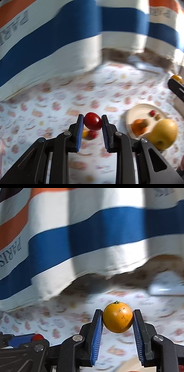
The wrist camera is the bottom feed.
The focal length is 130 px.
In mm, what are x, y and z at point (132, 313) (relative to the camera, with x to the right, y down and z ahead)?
(35, 30, 109)

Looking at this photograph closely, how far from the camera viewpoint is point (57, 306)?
1.117 feet

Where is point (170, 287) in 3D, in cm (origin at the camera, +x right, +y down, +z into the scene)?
(15.7, 1.5, 23.0)

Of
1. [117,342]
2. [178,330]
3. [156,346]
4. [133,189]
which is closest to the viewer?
[156,346]

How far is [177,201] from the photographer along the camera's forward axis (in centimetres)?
17.2

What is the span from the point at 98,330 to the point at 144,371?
0.208 m

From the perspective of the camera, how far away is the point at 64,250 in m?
0.240

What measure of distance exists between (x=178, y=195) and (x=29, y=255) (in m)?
0.291

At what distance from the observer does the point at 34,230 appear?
0.200 meters

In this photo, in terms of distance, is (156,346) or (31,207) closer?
(156,346)

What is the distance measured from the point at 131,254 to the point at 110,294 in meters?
0.116

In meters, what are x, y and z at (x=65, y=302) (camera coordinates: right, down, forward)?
(-0.069, 0.057, 0.329)

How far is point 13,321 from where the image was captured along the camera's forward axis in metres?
0.437

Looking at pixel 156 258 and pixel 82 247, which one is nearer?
pixel 82 247

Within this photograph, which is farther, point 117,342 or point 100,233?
point 117,342

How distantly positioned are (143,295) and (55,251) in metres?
0.195

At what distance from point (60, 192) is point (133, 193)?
0.141 metres

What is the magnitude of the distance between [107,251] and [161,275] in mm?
200

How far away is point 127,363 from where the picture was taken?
0.219 meters

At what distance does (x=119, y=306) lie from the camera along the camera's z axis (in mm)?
109

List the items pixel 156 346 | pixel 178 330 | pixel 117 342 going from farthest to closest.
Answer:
pixel 117 342 > pixel 178 330 > pixel 156 346

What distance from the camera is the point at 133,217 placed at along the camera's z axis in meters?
0.194

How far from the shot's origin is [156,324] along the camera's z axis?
26.0 cm
